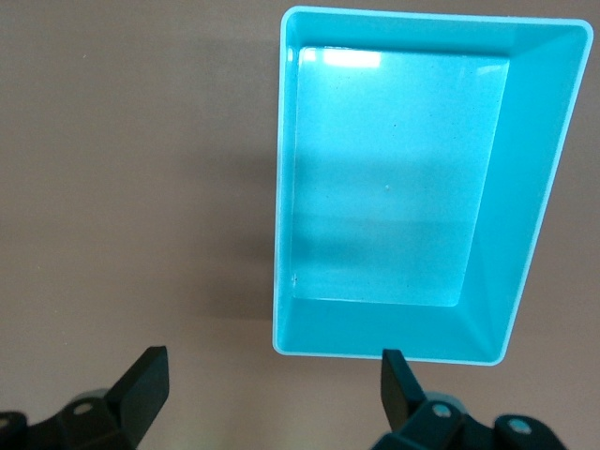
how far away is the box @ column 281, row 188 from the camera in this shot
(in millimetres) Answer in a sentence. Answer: The distance from the camera to the box @ column 281, row 188 is 324 millimetres.
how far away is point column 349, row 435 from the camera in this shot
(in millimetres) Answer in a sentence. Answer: The distance from the camera to point column 349, row 435 is 540 millimetres.
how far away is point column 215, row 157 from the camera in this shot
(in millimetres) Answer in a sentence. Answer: The distance from the camera to point column 215, row 157 is 416 millimetres.
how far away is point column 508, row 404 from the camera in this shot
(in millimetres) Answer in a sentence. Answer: The distance from the camera to point column 508, row 404 is 517 millimetres.
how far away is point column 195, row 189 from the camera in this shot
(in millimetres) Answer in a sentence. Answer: The distance from the camera to point column 195, row 189 is 428 millimetres.
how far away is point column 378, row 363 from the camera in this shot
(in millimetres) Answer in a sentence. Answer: The distance from the camera to point column 378, row 363 is 499 millimetres.
